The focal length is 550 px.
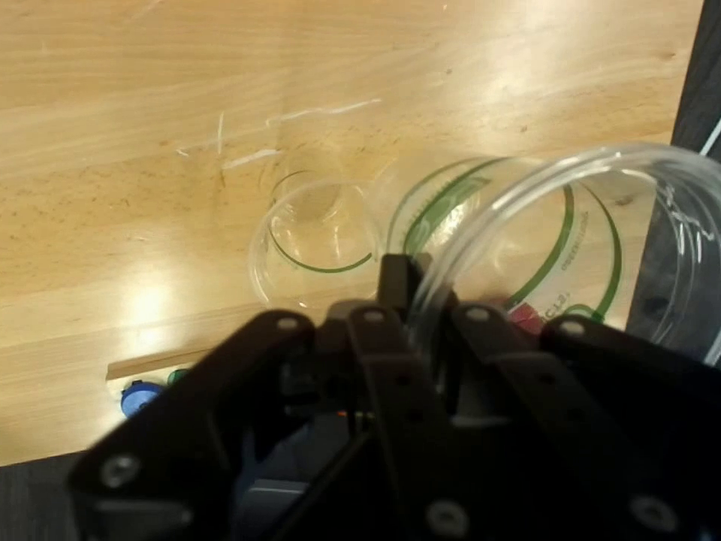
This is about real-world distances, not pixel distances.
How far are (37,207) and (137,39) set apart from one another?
0.435ft

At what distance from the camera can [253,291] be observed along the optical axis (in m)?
0.424

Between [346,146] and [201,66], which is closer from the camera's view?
[201,66]

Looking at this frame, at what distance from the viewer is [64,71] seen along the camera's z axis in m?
0.315

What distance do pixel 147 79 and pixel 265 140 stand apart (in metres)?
0.082

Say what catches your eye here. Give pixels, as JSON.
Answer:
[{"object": "clear cup", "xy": [525, 226]}]

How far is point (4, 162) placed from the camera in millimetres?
334

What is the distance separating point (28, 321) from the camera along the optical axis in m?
0.395

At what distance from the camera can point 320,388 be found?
0.126 metres

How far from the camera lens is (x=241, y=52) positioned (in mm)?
332

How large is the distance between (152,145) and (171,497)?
313 mm

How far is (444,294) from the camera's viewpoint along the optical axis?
14.8 centimetres

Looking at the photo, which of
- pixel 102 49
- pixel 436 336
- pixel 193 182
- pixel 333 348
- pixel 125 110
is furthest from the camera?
pixel 193 182

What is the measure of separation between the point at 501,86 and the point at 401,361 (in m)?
0.321

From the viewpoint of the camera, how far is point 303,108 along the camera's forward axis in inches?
14.12

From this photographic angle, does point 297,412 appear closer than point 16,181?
Yes

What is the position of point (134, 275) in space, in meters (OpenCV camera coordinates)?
(-0.168, 0.004, 0.395)

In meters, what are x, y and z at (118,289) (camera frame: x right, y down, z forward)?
(-0.181, 0.014, 0.398)
